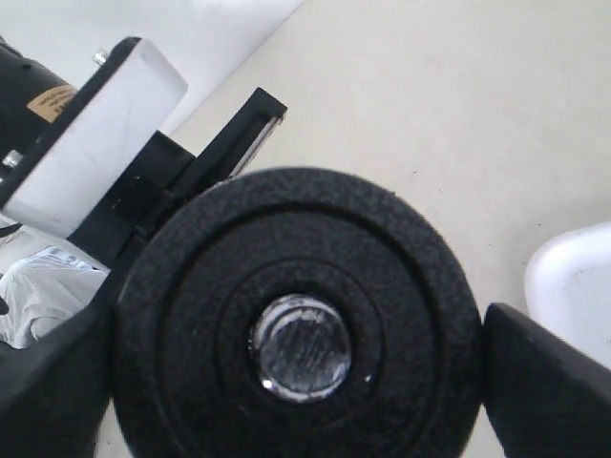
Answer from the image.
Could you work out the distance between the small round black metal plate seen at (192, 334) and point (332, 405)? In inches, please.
They're about 1.4 inches apart.
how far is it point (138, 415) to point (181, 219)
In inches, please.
~1.6 inches
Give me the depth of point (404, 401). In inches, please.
It's 3.8 inches away.
